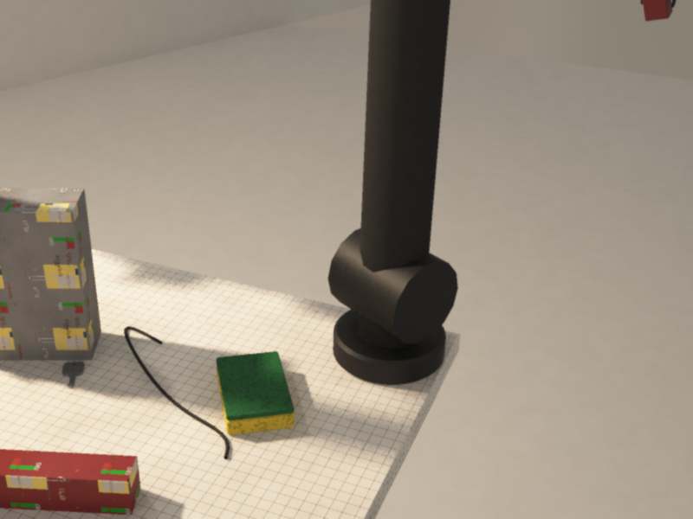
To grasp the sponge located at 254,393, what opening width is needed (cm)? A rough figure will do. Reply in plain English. Maybe 8 cm.
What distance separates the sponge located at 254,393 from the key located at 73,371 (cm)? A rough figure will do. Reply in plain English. 23 cm or so.
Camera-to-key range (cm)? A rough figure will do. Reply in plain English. Close to 113 cm.
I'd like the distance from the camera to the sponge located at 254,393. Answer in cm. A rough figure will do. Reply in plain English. Around 107 cm.
